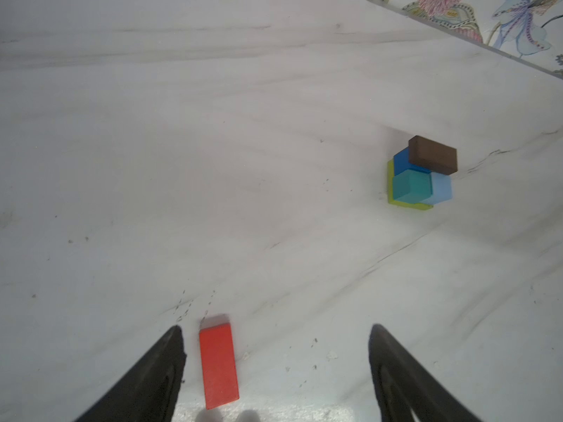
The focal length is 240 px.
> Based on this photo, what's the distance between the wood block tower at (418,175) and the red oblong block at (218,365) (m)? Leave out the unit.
0.295
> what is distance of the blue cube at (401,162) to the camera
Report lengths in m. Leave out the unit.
0.310
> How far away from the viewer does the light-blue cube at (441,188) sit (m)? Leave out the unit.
0.298
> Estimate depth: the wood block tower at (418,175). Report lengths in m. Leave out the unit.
0.293
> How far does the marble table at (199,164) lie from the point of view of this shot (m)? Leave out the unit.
0.272
